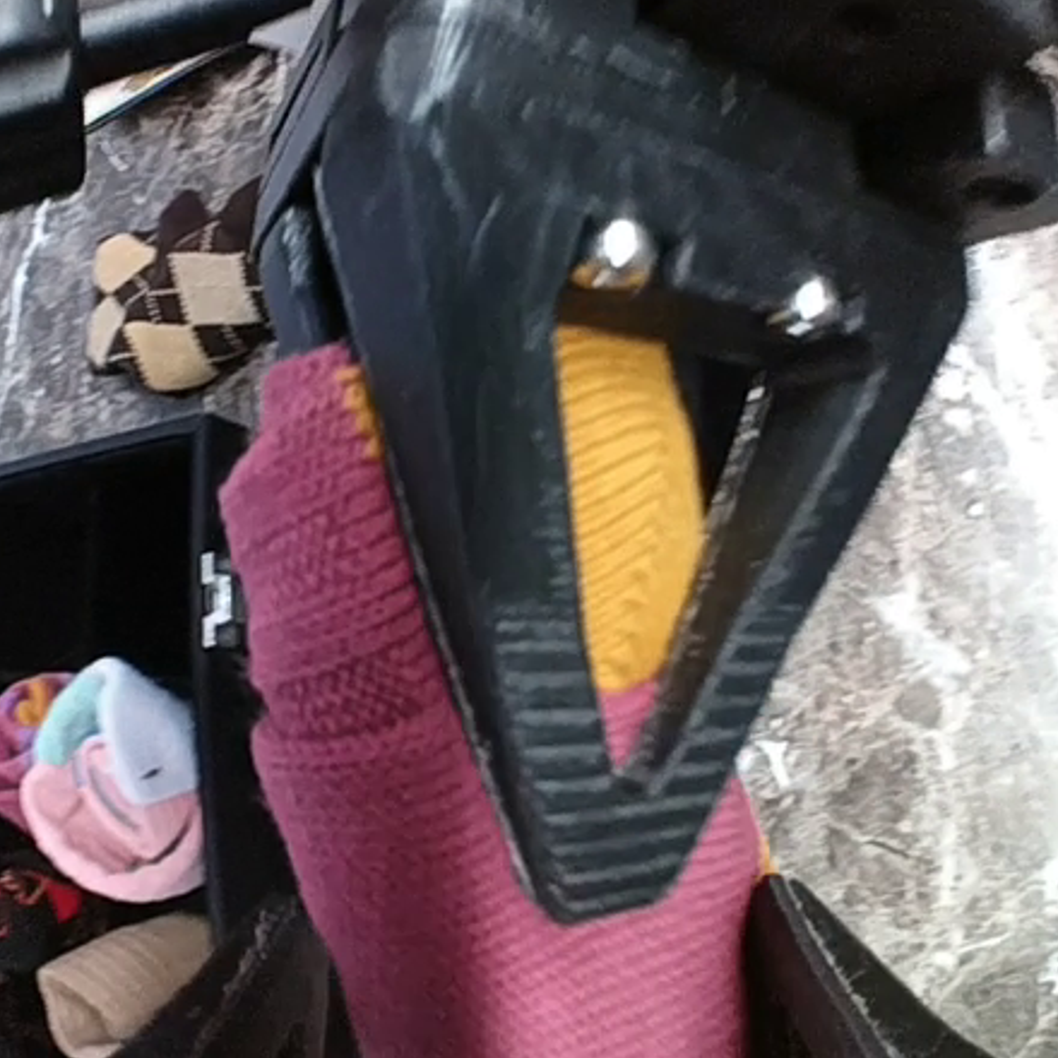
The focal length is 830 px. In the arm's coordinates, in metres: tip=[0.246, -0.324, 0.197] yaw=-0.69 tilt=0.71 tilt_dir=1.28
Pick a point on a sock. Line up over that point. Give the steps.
Sock: pixel (460, 972)
Where the gripper would land: (538, 930)
Offset right in the picture ≈ 0.002 m
Offset up in the picture ≈ 0.005 m, after correcting for the viewing angle (in raw pixels, the point is below the landing spot)
Picture right, in the arm's axes = (cos(yaw), sin(yaw)) = (cos(-0.69), sin(-0.69)) = (0.771, -0.637)
Picture up, in the arm's axes = (-sin(yaw), cos(yaw)) = (0.637, 0.771)
Move = offset right · picture right + offset up · picture up = 0.002 · (0.771, -0.637) + 0.005 · (0.637, 0.771) = (0.005, 0.003) m
New position = tip + move = (0.246, -0.324) + (0.005, 0.003) = (0.251, -0.321) m
Length of the move = √(0.005² + 0.003²) = 0.006 m
Lined up before the move (within 0.02 m)? 0.006 < 0.02, so yes
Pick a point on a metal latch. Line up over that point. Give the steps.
Metal latch: pixel (220, 599)
Where the gripper would land: (538, 930)
Offset right in the picture ≈ -0.144 m
Offset up in the picture ≈ 0.058 m
Picture right, in the arm's axes = (cos(yaw), sin(yaw)) = (cos(-0.69), sin(-0.69)) = (0.771, -0.637)
Picture up, in the arm's axes = (-sin(yaw), cos(yaw)) = (0.637, 0.771)
Move = offset right · picture right + offset up · picture up = -0.144 · (0.771, -0.637) + 0.058 · (0.637, 0.771) = (-0.074, 0.136) m
New position = tip + move = (0.246, -0.324) + (-0.074, 0.136) = (0.172, -0.188) m
Length of the move = √((-0.074)² + 0.136²) = 0.155 m
Lined up before the move (within 0.02 m)? 0.155 ≥ 0.02, so no
